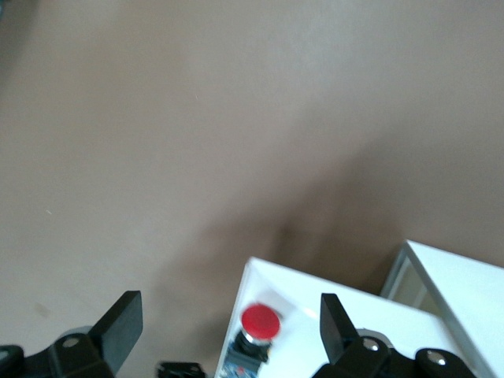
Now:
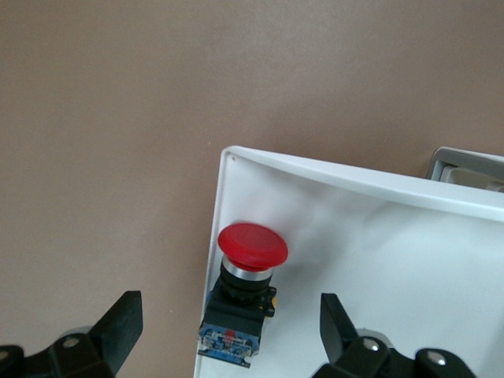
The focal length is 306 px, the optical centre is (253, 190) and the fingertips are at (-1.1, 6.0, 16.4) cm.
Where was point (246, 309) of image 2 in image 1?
[252, 357]
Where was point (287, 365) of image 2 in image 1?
out of view
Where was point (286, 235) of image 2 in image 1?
[281, 316]
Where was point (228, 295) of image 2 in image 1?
[242, 348]
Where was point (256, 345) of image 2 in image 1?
[255, 376]
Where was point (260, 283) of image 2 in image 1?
[261, 346]
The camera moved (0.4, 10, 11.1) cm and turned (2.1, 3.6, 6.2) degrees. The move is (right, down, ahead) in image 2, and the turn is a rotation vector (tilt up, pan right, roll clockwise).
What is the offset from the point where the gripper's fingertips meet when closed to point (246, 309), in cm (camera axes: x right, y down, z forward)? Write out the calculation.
Match in image 1: (252, 357)
Lens distortion: small
Corrected for the turn = (252, 357) rotated by (-2.1, -3.6, -6.2) degrees = (252, 372)
Shift in y = 372 - 309 = 63 px
Pixels from centre = 372 - 190 = 182 px
Depth = (focal length · move down - pixels from centre · move ahead) / shift = (306 · 10 - 182 · 11.1) / 63 = (3060 - 2020.2) / 63 = 1039.8 / 63 = 16.5 cm
Right of the camera = (x - centre x) · depth / focal length = (246 - 253) · 16.5 / 306 = -0.4 cm
Down from the camera = (y - centre y) · depth / focal length = (309 - 190) · 16.5 / 306 = 6.4 cm
From the fingertips = (right, down, depth) - fingertips = (-0.4, 6.4, 16.5) - (-1.1, 6.0, 16.4) = (0.7, 0.4, 0.1) cm
Between the fingers? yes
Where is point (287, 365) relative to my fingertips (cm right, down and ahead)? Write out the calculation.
Match in image 1: out of view, so can't triangulate
Depth by eye ≈ 20.3 cm
Right of the camera ≈ 2.2 cm
Down from the camera ≈ 11.8 cm
From the fingertips = (right, down, depth) - fingertips = (2.2, 11.8, 20.3) - (-1.1, 6.0, 16.4) = (3.3, 5.8, 3.9) cm
Between the fingers? no
